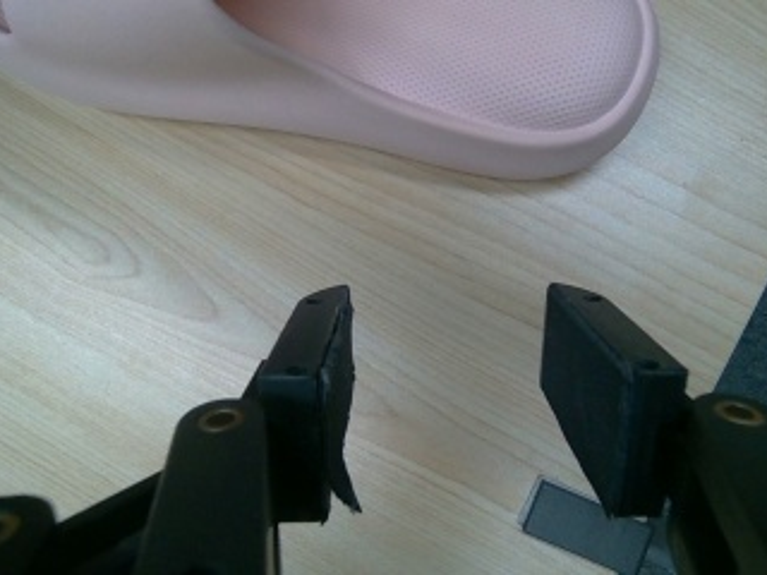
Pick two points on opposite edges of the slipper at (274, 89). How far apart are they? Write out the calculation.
Physical span ≈ 22.2 cm
Edges: (44, 89), (648, 89)
Span in pixels = 648 − 44 = 604 px
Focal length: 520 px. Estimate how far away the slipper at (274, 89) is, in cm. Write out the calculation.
Distance from the camera = focal length × physical span / span in pixels = 520 × 22.2 / 604 = 19.1 cm
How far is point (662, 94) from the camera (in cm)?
20.4
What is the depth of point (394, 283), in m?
0.203
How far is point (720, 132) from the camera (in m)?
0.202
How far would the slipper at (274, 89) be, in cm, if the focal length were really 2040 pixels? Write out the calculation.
Distance from the camera = focal length × physical span / span in pixels = 2040 × 22.2 / 604 = 75.0 cm
